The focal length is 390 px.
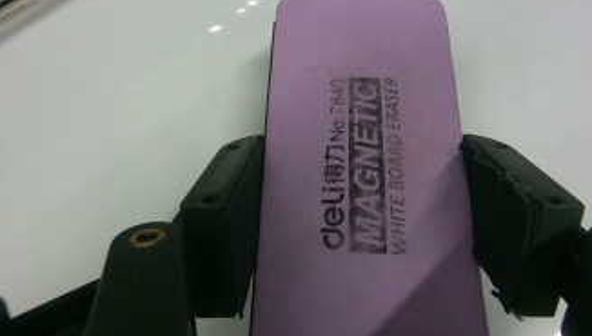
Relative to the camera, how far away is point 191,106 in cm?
14.1

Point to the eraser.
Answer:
(358, 117)

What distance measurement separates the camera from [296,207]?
0.273ft

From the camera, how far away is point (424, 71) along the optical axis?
9.3 centimetres

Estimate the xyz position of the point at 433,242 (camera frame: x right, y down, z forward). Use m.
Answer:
(0.028, 0.015, 0.080)

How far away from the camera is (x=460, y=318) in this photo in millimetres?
75

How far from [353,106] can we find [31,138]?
118mm

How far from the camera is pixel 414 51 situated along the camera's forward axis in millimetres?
95

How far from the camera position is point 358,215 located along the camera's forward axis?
0.082 m

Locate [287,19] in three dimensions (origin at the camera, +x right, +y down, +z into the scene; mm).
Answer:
(-2, -38, 100)

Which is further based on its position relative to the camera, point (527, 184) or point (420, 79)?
point (420, 79)

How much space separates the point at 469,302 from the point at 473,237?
0.043 ft

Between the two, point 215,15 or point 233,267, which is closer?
point 233,267

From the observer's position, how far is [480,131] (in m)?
0.125

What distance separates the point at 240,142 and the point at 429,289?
5.2cm

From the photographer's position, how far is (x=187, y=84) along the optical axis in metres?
0.144

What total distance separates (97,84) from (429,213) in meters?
0.128

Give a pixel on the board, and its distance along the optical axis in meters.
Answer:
(77, 117), 0.145 meters
